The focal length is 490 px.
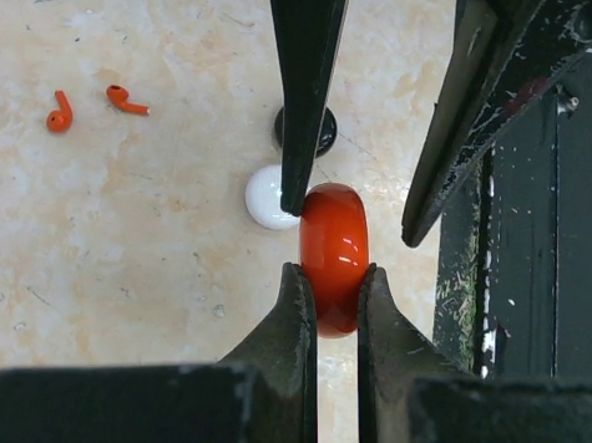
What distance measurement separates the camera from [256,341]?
9.1cm

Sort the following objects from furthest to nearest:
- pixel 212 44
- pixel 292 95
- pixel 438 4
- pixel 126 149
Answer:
pixel 438 4
pixel 212 44
pixel 126 149
pixel 292 95

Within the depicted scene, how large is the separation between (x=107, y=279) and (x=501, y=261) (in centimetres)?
30.3

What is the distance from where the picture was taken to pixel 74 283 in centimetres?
34.9

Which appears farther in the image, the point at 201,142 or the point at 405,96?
the point at 405,96

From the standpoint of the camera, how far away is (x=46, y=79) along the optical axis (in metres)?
0.376

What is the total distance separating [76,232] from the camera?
1.169ft

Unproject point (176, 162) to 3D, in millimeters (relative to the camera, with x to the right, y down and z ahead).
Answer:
(-89, -45, 375)

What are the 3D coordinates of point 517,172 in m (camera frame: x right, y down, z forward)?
(0.193, -0.043, 0.407)

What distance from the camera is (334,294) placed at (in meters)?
0.134

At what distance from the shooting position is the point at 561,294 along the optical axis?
385 mm

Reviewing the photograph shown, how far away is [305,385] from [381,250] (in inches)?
12.32

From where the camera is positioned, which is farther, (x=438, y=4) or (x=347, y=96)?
(x=438, y=4)

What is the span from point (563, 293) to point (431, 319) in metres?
0.118

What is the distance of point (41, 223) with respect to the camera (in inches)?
13.97

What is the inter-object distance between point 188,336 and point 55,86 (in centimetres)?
21.0

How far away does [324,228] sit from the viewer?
13.7 centimetres

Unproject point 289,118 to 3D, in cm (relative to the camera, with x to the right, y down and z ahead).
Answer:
(-0.1, -2.5, 12.1)

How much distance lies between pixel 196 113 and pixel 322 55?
29.3 cm

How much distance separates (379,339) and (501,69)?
0.061 m

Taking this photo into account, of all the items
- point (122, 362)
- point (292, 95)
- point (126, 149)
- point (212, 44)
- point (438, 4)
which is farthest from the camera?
point (438, 4)

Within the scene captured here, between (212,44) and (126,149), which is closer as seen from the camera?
(126,149)

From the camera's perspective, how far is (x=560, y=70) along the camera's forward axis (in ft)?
0.319
